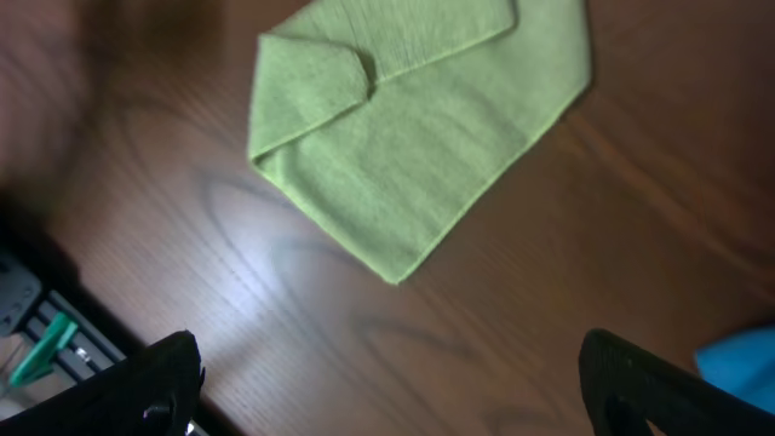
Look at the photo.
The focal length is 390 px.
Say whether the arm needs to shift left or right to align with the blue cloth near (735, 362). Right
Determine the left-right offset of the light green cloth near (415, 89) from the fingertips. Right 2.5 cm
how far forward must the claw go to be level with the light green cloth near (415, 89) 27.8 cm
How far ahead, along the approach direction, is the blue cloth near (735, 362) from the gripper fingers? 14.8 cm
Report the light green cloth near (415, 89)'s offset above or below the gripper's aim line in the gripper's frame. Up 3.1 cm
by how far is the blue cloth near (735, 362) above or below the gripper axis in the wrist cam image Down 14.8 cm
